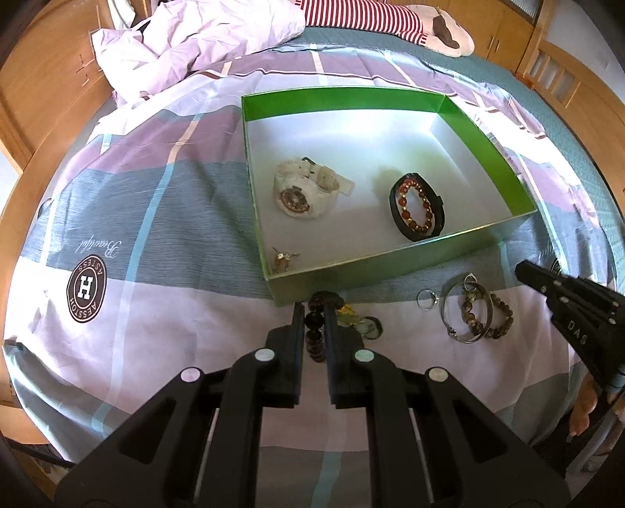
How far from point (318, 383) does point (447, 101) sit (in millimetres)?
368

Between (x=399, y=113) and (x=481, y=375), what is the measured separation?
12.70 inches

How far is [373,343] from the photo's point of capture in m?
0.18

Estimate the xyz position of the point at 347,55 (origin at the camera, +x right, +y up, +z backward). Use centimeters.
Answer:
(8.7, 47.4, -44.3)

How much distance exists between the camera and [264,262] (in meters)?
0.13

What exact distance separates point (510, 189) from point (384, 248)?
0.17 m

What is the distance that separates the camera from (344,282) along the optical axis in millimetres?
171

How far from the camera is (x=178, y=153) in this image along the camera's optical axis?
0.862 feet

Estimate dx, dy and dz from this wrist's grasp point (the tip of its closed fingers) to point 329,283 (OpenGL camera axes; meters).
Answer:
(0.012, 0.011, -0.031)

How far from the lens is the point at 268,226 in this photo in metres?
0.22

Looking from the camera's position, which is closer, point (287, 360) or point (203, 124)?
point (287, 360)

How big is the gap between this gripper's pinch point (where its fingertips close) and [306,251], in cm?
8.9

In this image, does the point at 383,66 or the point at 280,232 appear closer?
the point at 280,232

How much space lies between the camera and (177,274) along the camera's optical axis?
0.20 meters

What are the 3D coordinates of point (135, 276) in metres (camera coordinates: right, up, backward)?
(-0.176, -0.028, -0.191)

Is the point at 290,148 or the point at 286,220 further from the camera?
the point at 290,148

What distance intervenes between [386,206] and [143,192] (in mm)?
285

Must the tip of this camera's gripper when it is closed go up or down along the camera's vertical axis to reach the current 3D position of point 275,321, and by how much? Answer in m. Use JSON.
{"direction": "down", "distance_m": 0.023}

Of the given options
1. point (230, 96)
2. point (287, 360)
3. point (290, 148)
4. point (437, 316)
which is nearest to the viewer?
point (287, 360)

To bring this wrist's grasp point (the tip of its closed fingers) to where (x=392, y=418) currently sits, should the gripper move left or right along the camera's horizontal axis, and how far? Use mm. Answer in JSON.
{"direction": "right", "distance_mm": 22}

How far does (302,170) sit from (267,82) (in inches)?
10.33

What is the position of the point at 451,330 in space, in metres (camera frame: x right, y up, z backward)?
(0.128, -0.074, -0.185)

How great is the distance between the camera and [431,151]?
0.28 meters

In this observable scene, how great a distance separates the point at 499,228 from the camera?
0.17 m

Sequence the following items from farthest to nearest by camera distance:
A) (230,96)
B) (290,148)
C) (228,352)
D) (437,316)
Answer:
(230,96)
(290,148)
(437,316)
(228,352)

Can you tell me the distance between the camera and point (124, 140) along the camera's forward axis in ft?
0.82

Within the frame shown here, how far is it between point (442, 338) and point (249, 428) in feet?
0.63
